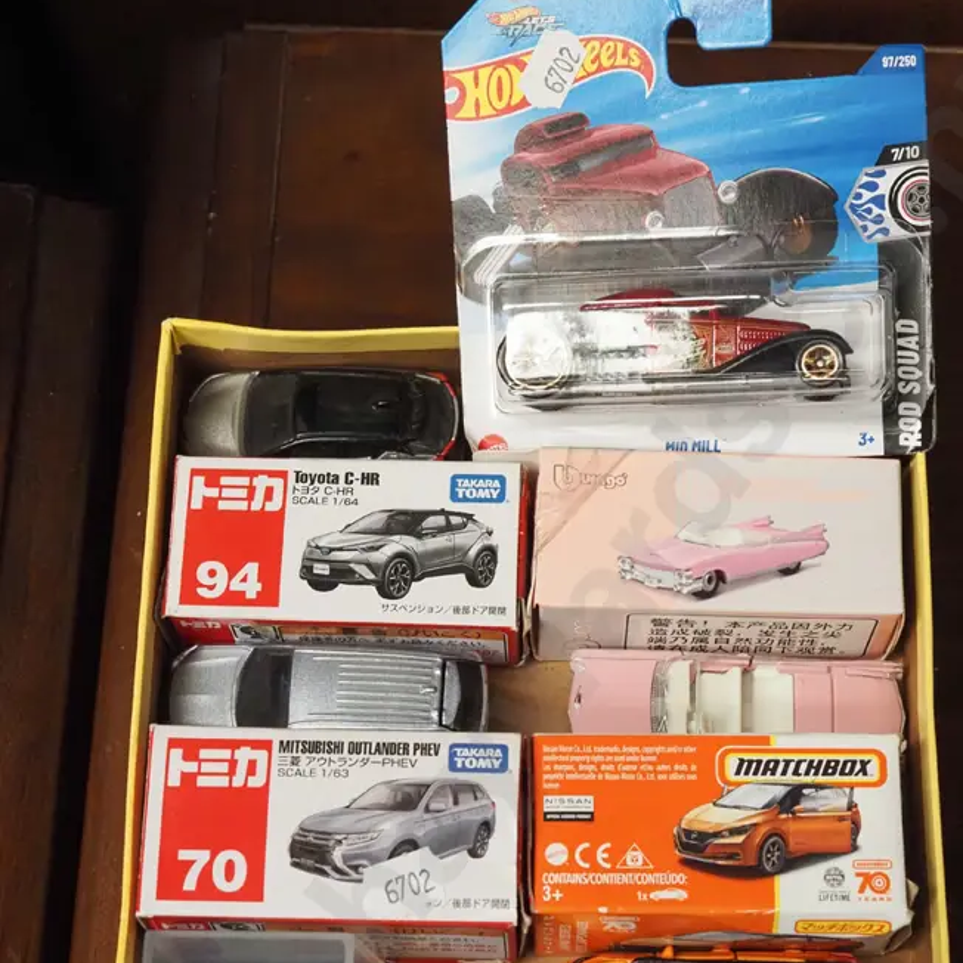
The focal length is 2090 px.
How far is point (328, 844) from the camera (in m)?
0.44
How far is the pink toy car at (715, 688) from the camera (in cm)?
48.0
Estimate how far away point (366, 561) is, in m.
0.48
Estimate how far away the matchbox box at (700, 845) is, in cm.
46.1
